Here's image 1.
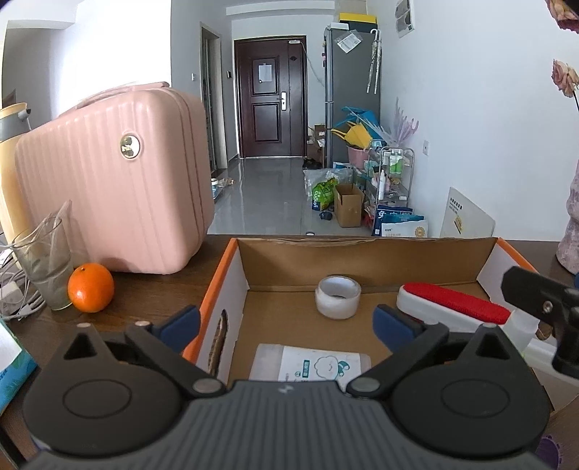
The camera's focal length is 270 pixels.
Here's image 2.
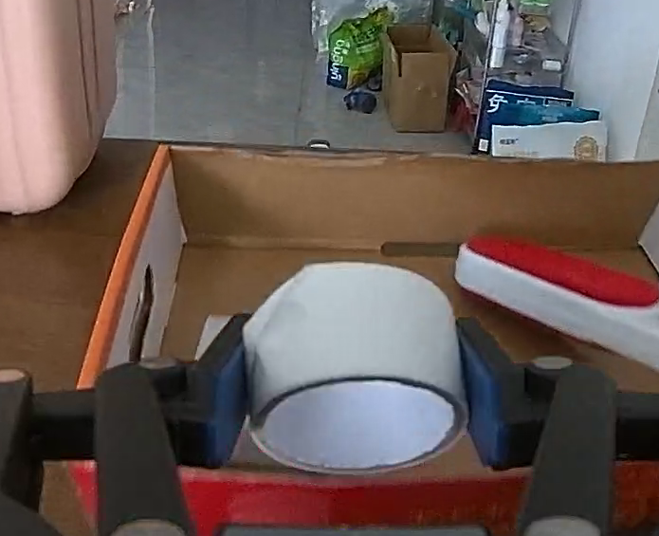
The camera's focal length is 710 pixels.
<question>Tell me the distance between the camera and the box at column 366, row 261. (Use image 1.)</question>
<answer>29.2 cm</answer>
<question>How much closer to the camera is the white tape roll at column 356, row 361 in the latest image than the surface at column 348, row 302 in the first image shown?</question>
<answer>13.8 cm</answer>
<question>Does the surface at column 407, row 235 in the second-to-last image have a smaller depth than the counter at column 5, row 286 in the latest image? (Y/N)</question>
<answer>N</answer>
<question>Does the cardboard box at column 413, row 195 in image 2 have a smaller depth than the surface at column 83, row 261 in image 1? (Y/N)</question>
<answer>N</answer>
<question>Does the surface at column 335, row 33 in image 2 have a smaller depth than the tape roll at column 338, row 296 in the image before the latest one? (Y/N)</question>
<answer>N</answer>
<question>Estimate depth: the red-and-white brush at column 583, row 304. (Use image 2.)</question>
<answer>33.3 cm</answer>
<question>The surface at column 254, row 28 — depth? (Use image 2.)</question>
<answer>311.5 cm</answer>
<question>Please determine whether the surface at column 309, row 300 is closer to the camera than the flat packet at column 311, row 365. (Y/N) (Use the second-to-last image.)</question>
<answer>N</answer>
